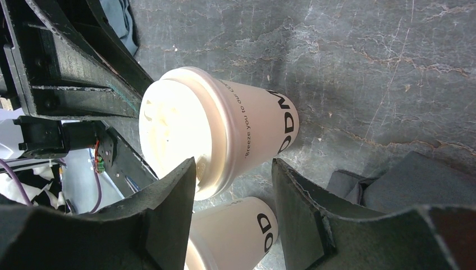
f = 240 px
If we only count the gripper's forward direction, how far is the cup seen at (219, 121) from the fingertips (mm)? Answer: about 14 mm
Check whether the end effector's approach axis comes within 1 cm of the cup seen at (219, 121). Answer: nope
